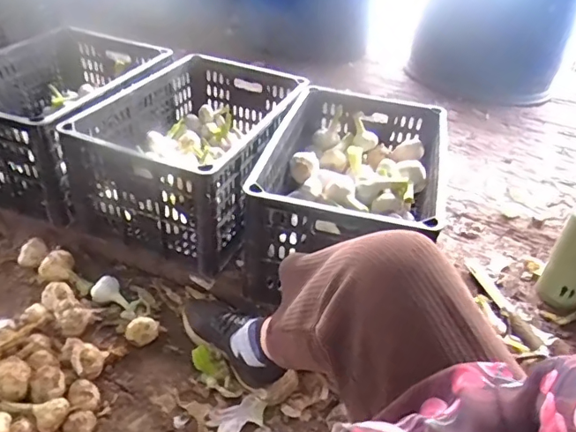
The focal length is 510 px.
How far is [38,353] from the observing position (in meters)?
0.810

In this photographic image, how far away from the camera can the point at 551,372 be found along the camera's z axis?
1.150 feet

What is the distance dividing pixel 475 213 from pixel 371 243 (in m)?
0.626

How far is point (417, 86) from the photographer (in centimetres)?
152.2

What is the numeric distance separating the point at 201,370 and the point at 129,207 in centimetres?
30.7

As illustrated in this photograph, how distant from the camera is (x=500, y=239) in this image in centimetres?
100.5

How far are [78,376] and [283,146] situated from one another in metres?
0.492

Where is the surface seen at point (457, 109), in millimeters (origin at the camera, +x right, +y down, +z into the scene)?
(475, -298, 1400)

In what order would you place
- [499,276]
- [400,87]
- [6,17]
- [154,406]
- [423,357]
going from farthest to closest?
[400,87] → [6,17] → [499,276] → [154,406] → [423,357]

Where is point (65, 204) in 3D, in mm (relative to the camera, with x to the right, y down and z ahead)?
(-407, -22, 966)

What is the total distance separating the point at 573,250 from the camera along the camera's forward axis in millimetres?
797

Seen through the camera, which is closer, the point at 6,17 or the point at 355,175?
the point at 355,175

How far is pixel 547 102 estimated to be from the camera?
131.0 cm

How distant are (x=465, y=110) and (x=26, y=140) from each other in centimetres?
107.6

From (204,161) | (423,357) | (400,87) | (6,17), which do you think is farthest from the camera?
(400,87)

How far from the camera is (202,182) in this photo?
0.782 m

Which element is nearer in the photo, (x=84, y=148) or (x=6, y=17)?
(x=84, y=148)

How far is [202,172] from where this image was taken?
776 mm

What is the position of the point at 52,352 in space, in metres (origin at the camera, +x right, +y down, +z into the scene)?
(-0.379, 0.220, 0.850)

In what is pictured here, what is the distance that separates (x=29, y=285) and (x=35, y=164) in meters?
0.230

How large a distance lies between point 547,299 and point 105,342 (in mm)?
767

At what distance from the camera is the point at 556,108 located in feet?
4.342
